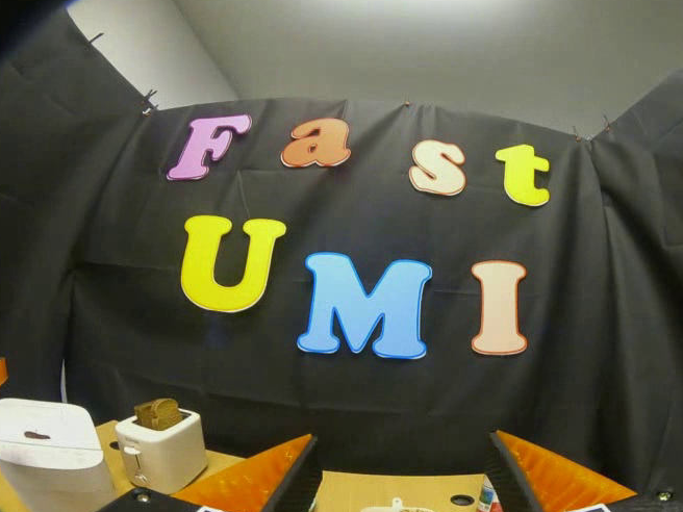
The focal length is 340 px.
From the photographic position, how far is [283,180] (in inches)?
41.37

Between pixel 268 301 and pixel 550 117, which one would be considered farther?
pixel 550 117

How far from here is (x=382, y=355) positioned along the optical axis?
0.84 m

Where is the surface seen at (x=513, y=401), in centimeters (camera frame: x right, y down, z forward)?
(46.2, 44.6, 74.9)

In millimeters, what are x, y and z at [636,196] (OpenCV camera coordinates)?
(946, -275, 778)

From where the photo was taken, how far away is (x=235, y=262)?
960mm

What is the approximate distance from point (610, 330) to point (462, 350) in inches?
17.80

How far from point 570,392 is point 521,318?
28.6cm

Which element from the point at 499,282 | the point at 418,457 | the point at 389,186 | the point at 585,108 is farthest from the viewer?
the point at 585,108

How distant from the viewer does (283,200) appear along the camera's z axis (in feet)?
3.36

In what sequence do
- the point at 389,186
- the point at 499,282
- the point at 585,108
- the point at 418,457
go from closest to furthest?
the point at 418,457 → the point at 499,282 → the point at 389,186 → the point at 585,108

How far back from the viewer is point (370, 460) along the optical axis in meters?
0.74

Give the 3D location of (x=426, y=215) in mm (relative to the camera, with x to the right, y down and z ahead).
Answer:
(249, -140, 980)

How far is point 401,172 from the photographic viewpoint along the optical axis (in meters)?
1.05

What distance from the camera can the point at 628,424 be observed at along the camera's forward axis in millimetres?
481

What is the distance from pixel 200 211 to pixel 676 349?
1414 mm

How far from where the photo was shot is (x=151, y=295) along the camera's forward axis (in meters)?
0.92

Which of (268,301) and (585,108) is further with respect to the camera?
(585,108)

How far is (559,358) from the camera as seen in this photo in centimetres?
75.5

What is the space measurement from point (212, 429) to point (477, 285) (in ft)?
2.99

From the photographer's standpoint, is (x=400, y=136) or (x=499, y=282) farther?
(x=400, y=136)

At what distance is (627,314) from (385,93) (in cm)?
235.5

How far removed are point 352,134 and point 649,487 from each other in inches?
58.01
